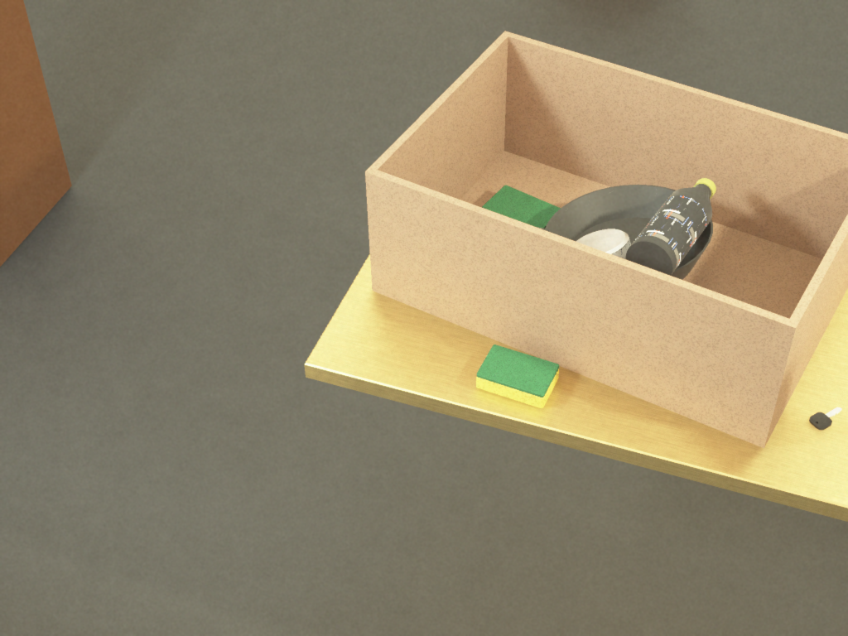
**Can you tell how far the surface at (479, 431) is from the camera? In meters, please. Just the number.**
2.54

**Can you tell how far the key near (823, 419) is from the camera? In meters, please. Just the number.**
1.71

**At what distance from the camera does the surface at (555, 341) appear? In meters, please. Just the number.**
1.76

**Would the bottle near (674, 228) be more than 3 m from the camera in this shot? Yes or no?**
No.

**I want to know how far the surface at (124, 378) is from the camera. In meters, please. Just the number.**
2.65

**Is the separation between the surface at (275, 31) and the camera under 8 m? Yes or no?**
Yes.

